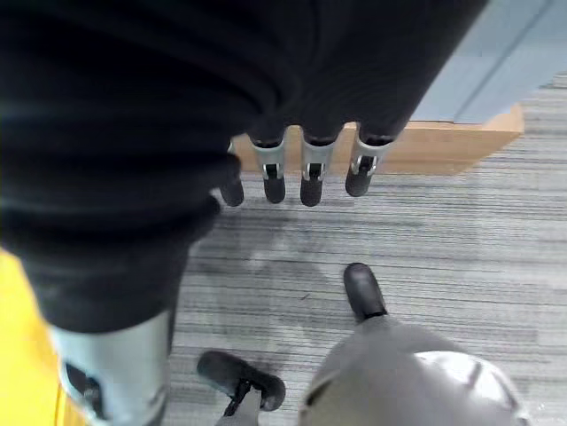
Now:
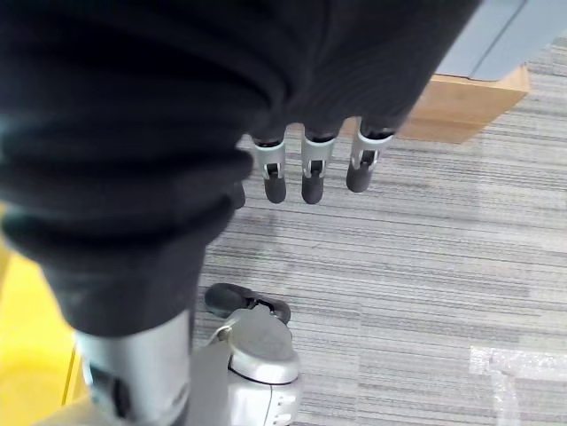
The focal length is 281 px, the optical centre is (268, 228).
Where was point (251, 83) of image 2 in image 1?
on the gripper
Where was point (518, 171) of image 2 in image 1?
[520, 201]
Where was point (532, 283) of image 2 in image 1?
[541, 326]
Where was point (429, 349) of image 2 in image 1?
hidden
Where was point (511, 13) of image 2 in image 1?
[492, 66]
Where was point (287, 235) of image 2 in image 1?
[274, 287]
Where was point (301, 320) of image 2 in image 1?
[294, 378]
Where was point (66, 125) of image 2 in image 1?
on the gripper
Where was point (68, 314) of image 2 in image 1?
on the gripper
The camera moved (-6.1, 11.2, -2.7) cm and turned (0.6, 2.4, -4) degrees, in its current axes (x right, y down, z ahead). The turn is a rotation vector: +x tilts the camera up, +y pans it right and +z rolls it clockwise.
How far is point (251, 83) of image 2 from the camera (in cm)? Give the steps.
Same point in image 1: it moves with the camera, so can't triangulate
Depth ~ 6.2 cm
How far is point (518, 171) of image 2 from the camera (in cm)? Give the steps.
Same point in image 1: (520, 201)
Lens distortion: small
Without the rotation = (520, 201) rotated by (-0.6, -2.4, 4) degrees = (500, 221)
Parallax in y = 221 - 171 = 50 px
Pixels from centre = 221 - 228 = -7 px
Depth = (focal length * move down - pixels from centre * move ahead) / parallax = (281 * 11.2 - (-7) * (-2.7)) / 50 = (3147.2 - 18.9) / 50 = 3128.3 / 50 = 62.6 cm
